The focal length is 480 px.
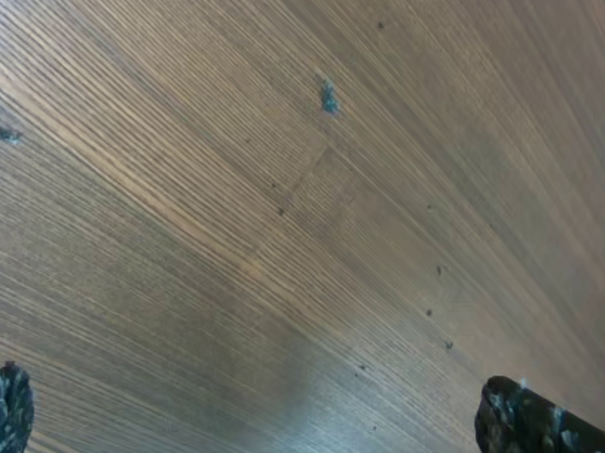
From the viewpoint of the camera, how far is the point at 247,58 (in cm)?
26.6

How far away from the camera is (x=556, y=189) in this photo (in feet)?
1.429

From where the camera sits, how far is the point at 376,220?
0.330 meters

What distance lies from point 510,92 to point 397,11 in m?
0.127

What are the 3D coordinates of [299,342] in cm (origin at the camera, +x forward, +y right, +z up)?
(30.7, -0.3, -7.3)

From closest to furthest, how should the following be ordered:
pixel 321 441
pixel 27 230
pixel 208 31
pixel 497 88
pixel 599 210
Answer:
pixel 27 230 → pixel 208 31 → pixel 321 441 → pixel 497 88 → pixel 599 210

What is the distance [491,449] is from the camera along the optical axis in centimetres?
9.4

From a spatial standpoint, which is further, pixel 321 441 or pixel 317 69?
pixel 321 441

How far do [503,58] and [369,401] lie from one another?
10.81 inches

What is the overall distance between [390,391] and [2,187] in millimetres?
284

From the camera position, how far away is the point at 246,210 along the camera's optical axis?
27.6cm

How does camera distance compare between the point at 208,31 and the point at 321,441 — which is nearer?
the point at 208,31

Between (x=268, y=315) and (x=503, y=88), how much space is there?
0.829ft

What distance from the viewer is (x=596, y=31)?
438mm

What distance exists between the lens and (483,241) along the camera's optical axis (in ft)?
1.284

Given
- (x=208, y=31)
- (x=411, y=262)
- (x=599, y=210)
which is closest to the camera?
(x=208, y=31)

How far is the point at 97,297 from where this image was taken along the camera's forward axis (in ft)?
0.774

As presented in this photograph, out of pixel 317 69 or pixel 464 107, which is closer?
pixel 317 69

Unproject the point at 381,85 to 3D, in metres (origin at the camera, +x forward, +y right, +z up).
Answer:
(0.319, 0.050, 0.092)

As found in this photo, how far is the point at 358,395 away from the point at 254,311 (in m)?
0.110

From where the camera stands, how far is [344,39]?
11.76 inches

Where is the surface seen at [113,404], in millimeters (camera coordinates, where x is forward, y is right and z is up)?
(247, -100, -95)

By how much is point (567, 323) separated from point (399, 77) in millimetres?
300
